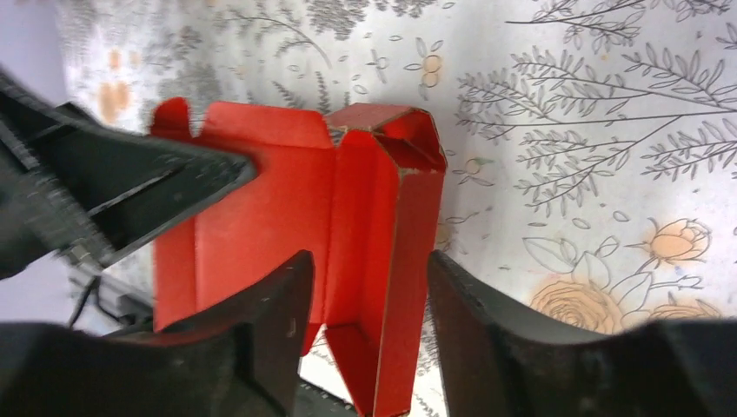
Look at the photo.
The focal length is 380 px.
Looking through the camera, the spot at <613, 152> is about 15.8 cm away.
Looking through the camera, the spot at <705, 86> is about 13.8 cm away.
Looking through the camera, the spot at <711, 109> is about 13.9 cm away.
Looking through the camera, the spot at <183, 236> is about 20.5 cm away.
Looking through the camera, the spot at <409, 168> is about 15.7 cm away.
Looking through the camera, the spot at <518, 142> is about 18.0 cm away.
